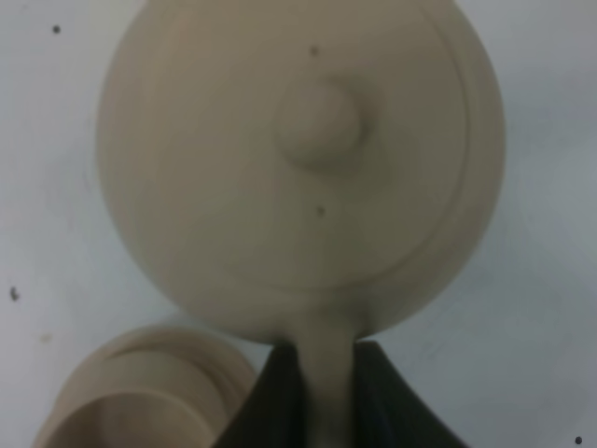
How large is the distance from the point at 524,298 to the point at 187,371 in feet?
0.43

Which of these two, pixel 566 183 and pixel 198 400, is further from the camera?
pixel 566 183

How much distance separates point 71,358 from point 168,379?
42 mm

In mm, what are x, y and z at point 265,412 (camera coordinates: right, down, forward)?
(-5, 29, 89)

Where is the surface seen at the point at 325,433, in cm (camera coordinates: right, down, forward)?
(0.4, 3.8, 10.3)

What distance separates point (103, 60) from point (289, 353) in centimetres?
13.4

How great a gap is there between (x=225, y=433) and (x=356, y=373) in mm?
28

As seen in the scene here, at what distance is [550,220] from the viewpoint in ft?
0.73

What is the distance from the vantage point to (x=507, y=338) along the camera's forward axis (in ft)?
0.73

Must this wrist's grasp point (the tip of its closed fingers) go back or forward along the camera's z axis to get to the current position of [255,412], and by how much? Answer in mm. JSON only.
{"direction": "back", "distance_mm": 31}

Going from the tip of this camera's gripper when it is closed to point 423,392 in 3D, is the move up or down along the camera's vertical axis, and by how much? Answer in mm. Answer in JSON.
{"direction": "down", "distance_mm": 33}

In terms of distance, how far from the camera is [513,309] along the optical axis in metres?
0.22

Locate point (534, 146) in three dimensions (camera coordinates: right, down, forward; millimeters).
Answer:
(90, -30, 221)

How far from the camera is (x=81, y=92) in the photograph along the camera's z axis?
0.19 metres

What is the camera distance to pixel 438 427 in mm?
83

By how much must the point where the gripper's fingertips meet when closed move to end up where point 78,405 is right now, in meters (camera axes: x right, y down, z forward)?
(-0.070, 0.025, 0.054)

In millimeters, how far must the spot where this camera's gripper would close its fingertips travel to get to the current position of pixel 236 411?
73

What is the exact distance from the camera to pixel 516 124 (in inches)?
8.67

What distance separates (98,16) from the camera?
194 millimetres

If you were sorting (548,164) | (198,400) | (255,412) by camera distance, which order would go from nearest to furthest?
(255,412) → (198,400) → (548,164)

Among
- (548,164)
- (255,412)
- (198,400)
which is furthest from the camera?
(548,164)

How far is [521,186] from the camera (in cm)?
22.1

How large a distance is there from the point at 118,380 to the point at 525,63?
7.33 inches

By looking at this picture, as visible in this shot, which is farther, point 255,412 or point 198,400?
point 198,400

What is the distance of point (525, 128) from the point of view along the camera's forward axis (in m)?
0.22

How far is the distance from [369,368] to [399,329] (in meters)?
0.12

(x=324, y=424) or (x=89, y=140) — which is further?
(x=89, y=140)
